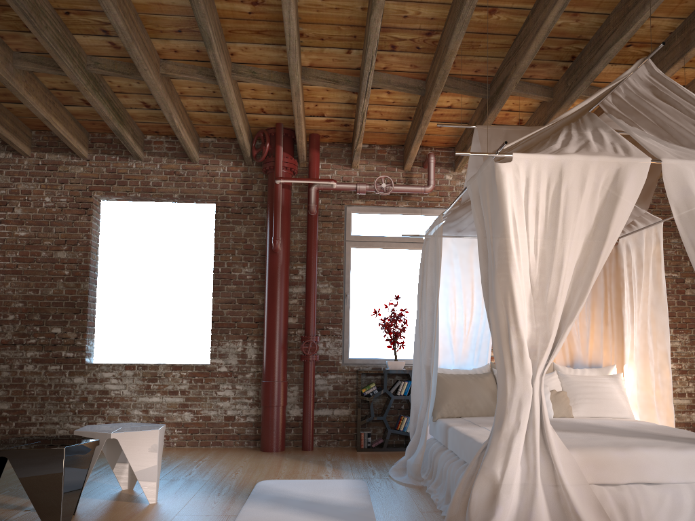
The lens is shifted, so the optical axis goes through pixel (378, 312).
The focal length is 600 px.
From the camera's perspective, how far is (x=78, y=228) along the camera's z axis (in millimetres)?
6414

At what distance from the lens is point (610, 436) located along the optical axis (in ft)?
12.4

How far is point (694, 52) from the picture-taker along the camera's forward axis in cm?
438

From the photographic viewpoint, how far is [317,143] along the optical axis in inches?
254

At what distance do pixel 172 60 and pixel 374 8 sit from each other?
204cm

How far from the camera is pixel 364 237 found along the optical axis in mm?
6751

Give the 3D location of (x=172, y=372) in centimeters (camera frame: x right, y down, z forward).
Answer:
(-218, 65, 639)

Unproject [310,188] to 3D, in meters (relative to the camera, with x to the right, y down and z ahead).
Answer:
(-0.71, -1.30, 6.27)

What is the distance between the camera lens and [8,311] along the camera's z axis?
20.6ft

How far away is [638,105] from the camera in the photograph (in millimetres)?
3746

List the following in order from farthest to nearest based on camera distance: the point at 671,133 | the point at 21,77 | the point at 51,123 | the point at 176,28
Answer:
1. the point at 51,123
2. the point at 21,77
3. the point at 176,28
4. the point at 671,133

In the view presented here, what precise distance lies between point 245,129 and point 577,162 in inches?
149

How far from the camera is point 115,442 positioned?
4.36 m

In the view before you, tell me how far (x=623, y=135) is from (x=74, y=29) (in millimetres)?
4237

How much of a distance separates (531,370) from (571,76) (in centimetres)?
310

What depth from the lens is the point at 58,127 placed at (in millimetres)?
5750

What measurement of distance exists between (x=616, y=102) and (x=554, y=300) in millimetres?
1555

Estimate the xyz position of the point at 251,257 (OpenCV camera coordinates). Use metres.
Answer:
(-1.38, -0.60, 6.55)

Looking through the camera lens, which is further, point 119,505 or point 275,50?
point 275,50

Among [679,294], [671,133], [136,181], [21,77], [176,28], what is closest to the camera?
[671,133]

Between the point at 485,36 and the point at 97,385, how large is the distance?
16.6ft

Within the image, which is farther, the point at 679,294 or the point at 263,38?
the point at 679,294

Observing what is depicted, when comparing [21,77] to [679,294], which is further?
[679,294]
